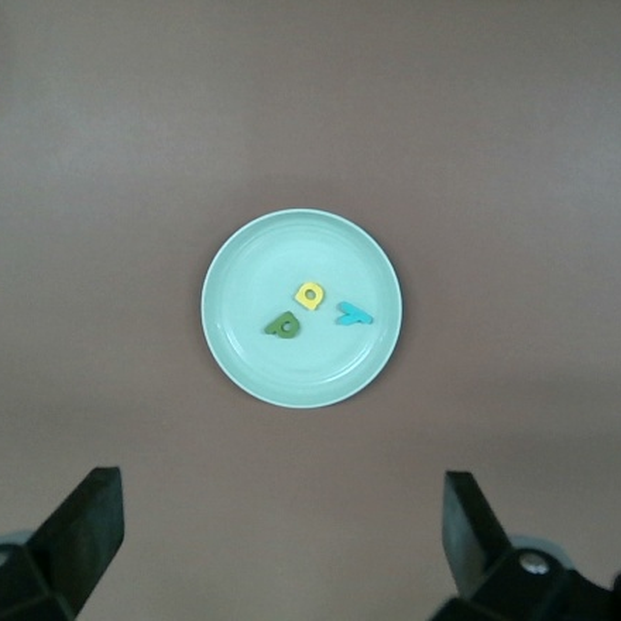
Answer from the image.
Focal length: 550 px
How wide is the plate near column 315, row 360, so I know how far to open the claw (cm)? Digits only.
19.8

For this image, determine the depth of the plate near column 315, row 360. Give it in cm. Digits only.
56.4

